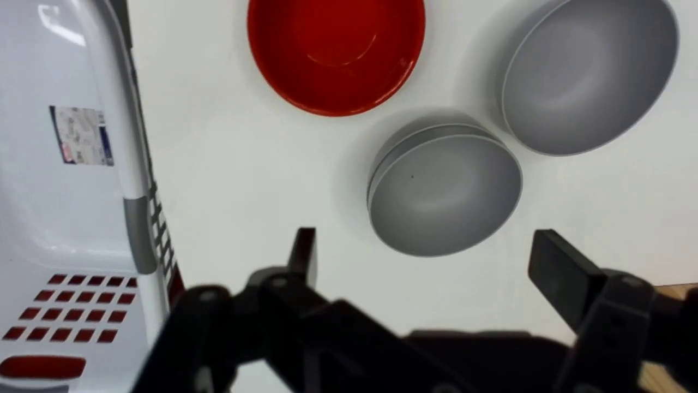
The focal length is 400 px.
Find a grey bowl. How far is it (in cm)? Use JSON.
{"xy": [447, 182], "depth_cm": 51.0}
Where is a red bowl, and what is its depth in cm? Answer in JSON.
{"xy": [335, 47], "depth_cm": 42.6}
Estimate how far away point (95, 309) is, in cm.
80.5
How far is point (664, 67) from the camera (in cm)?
39.9
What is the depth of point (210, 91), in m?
0.45
